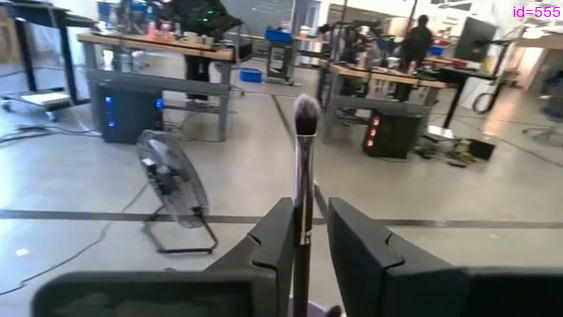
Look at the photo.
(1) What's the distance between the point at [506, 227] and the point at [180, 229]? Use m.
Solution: 2.32
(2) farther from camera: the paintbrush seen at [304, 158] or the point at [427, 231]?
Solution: point at [427, 231]
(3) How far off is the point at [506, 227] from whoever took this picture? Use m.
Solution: 2.13
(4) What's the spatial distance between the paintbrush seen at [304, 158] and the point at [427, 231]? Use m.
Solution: 2.14
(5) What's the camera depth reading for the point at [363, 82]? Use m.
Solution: 3.09
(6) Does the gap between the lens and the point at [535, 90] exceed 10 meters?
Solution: no
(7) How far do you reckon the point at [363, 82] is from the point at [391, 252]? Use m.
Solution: 3.24
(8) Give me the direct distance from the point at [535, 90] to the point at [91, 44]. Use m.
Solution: 6.58
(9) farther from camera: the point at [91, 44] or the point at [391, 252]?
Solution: point at [91, 44]
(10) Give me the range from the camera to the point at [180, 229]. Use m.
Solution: 1.60
